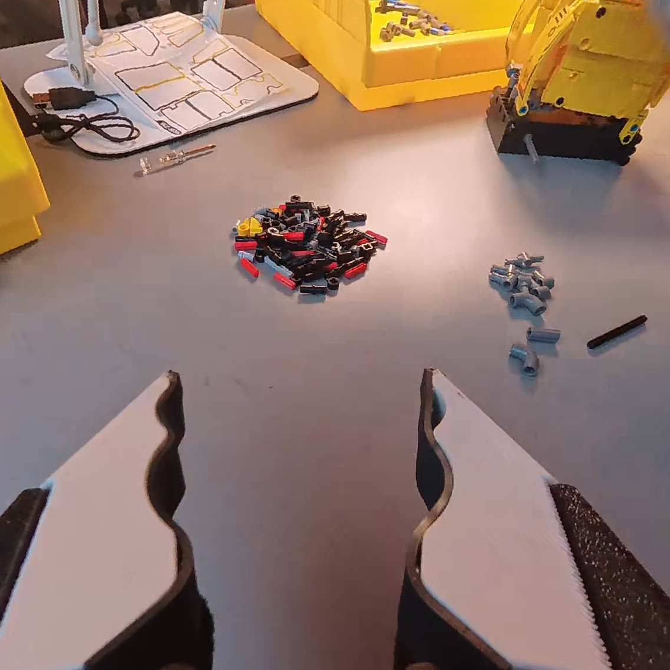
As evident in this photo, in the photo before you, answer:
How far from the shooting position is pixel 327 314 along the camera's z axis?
284 mm

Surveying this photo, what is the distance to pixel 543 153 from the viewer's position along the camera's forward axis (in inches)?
17.06

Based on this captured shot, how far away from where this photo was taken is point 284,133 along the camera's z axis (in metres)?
0.43

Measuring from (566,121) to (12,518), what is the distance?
452mm

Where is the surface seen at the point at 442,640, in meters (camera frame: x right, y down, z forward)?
(0.016, 0.045, 0.064)

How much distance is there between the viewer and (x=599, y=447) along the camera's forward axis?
0.763 feet

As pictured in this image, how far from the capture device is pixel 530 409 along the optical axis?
0.25 m

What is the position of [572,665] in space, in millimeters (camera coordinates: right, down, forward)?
(31, 43, 56)

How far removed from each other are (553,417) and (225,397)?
16.7cm

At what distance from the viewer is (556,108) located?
417 mm

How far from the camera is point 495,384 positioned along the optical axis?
0.26 meters

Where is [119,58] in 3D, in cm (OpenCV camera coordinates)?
(-18.6, -22.6, 44.7)

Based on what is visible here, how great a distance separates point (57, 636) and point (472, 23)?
25.96 inches

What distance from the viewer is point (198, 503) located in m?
0.19

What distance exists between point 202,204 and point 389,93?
0.21m

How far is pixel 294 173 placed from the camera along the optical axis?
1.275 ft
